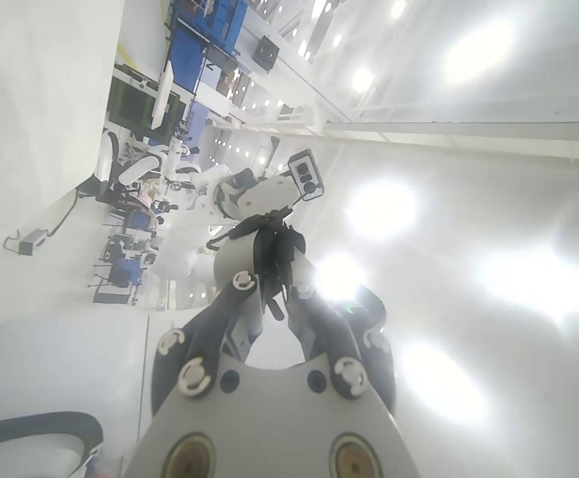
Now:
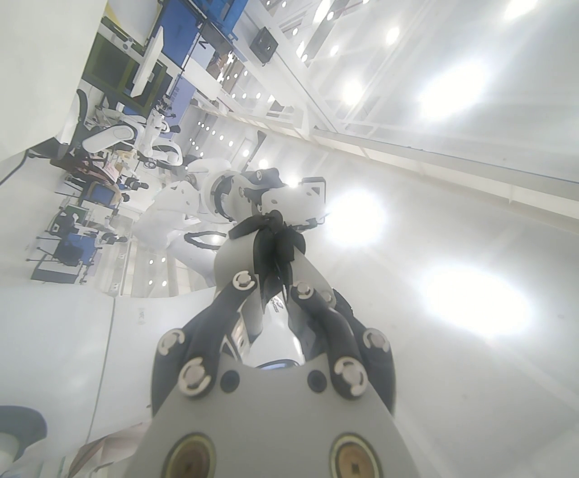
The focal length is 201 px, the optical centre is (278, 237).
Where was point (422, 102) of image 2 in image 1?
[441, 71]
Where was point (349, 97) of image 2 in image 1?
[359, 84]
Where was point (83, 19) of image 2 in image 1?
[96, 72]
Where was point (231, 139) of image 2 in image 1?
[247, 150]
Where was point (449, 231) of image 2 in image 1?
[496, 207]
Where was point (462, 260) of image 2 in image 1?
[518, 237]
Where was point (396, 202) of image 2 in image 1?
[427, 184]
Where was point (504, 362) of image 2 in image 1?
out of view
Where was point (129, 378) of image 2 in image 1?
hidden
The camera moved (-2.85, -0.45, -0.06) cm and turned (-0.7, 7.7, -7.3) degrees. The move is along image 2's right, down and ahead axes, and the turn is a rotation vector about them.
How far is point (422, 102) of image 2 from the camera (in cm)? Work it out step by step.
In image 1: (441, 71)
Lens distortion: small
Corrected for the turn = (441, 71) rotated by (0.7, -7.7, 7.3) degrees = (419, 102)
Shift in x = 419 - 422 = -3 px, too small to triangulate
Estimated depth ~ 247.3 cm
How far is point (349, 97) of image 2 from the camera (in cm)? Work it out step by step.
In image 1: (359, 84)
Lens distortion: small
Corrected for the turn = (359, 84) rotated by (0.7, -7.7, 7.3) degrees = (347, 97)
Shift in x = 347 - 349 = -2 px, too small to triangulate
Estimated depth ~ 343.5 cm
